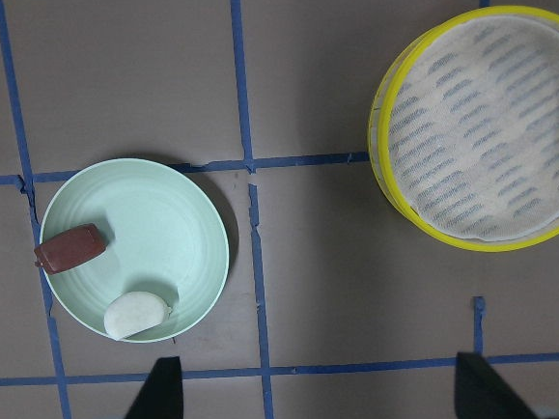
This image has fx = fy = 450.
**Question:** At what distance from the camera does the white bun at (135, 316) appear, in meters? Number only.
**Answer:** 0.493

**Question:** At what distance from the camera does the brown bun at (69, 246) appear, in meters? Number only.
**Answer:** 0.479

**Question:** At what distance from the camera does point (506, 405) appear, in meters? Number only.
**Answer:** 0.117

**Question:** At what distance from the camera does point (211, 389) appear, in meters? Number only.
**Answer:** 0.553

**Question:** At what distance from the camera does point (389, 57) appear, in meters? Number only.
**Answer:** 0.447

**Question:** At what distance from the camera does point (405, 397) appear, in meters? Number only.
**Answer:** 0.552

